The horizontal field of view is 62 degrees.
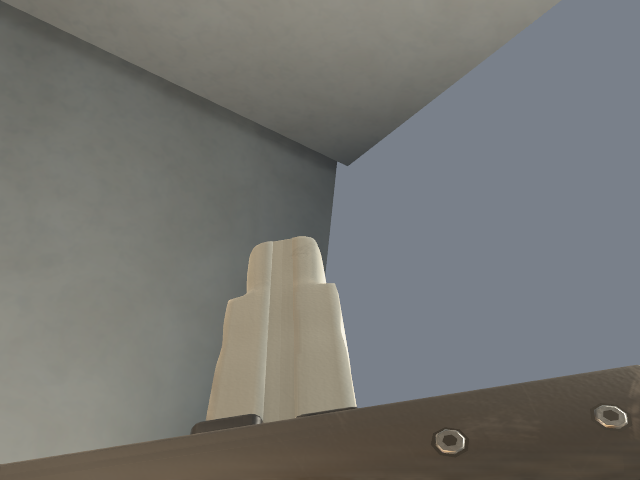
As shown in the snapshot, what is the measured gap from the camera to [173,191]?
211.1 cm

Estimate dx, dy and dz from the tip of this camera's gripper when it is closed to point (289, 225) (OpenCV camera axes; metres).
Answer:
(-0.125, -0.072, 2.202)

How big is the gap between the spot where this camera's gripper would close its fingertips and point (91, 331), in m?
1.79

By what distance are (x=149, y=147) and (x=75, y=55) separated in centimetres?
44.9

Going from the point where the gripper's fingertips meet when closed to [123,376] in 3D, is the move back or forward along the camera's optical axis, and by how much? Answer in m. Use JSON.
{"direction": "forward", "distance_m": 1.607}

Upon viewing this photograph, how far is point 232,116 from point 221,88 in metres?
0.24

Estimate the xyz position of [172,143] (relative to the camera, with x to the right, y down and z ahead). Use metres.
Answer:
(-0.602, -0.394, 2.185)

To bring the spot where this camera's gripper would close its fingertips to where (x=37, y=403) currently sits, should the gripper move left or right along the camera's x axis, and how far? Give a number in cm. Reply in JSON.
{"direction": "left", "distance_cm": 84.1}

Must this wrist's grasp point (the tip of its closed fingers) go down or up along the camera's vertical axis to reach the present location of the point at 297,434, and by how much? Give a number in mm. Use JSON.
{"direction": "down", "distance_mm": 19}

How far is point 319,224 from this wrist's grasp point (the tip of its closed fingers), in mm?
2299

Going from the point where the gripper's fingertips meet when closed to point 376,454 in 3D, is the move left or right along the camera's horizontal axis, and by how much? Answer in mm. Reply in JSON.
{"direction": "right", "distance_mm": 17}

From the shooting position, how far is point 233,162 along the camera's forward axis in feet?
7.61

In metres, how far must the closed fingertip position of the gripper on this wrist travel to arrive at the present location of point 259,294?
0.03

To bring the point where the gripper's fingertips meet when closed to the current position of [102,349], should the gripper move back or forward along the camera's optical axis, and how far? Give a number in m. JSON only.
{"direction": "forward", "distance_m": 1.601}

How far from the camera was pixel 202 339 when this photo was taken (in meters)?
1.96

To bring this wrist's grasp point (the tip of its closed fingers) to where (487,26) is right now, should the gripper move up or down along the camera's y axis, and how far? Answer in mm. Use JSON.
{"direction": "up", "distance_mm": 718}

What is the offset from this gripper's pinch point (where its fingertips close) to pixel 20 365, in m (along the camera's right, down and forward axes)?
(-0.898, 0.372, 1.458)

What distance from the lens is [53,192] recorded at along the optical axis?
1.86 meters

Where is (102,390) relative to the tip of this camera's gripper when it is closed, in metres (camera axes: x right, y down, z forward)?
(-0.690, 0.476, 1.558)
